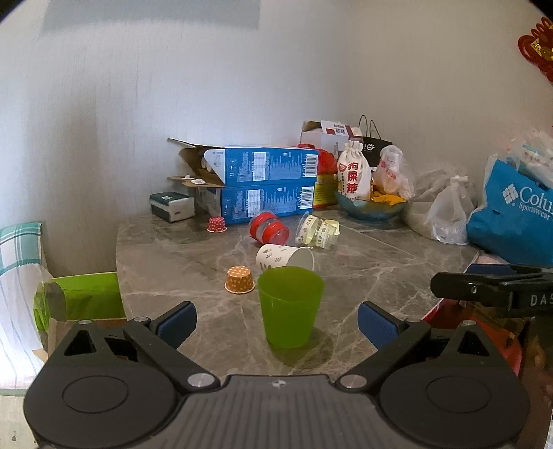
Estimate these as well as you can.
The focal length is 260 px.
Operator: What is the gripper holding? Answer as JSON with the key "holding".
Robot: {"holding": null}
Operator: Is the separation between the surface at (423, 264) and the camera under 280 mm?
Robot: no
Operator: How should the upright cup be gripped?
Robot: Gently, by its sides
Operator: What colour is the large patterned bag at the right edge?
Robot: The large patterned bag is blue.
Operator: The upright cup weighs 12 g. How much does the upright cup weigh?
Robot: The upright cup weighs 12 g.
